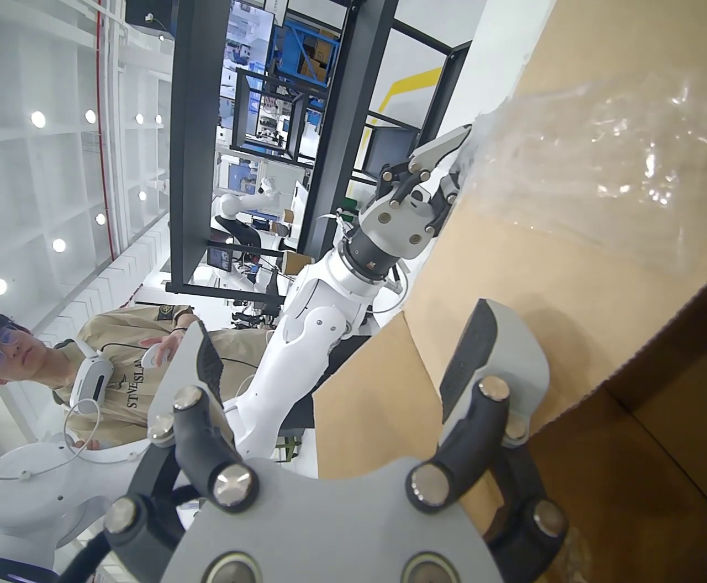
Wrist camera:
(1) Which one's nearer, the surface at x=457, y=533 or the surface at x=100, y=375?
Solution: The surface at x=457, y=533.
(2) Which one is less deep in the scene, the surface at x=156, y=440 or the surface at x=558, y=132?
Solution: The surface at x=156, y=440.
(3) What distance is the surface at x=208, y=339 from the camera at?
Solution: About 10.1 cm.
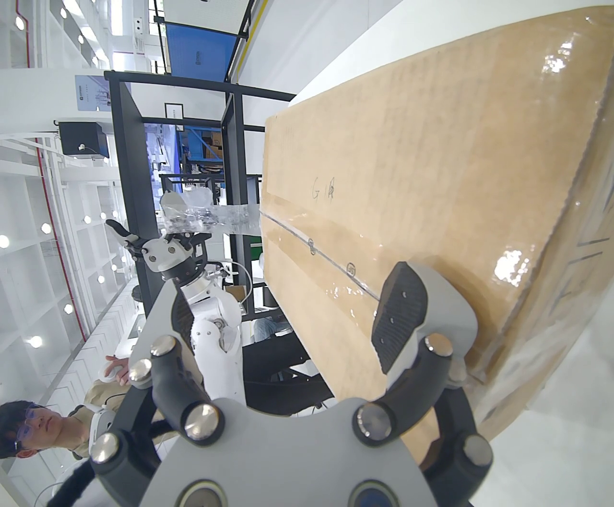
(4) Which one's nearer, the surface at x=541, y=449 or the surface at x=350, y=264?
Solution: The surface at x=350, y=264.
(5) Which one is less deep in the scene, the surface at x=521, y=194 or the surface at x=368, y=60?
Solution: The surface at x=521, y=194.
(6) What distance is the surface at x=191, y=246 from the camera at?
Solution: About 39.7 cm.
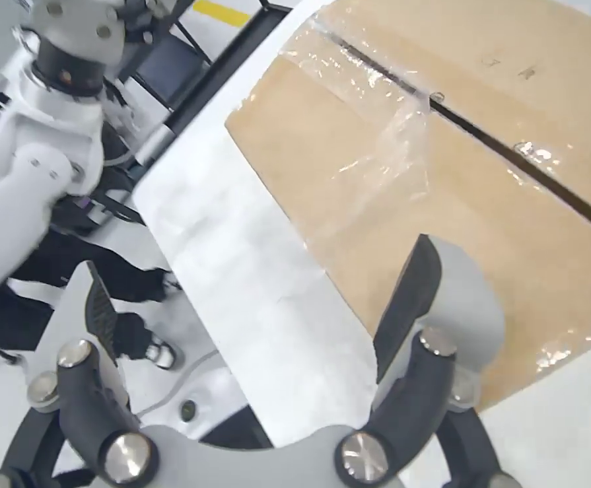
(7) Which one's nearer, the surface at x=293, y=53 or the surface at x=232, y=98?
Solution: The surface at x=293, y=53.
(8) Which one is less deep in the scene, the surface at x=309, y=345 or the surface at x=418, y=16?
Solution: The surface at x=418, y=16.
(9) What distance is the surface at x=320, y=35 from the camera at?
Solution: About 29.6 cm.
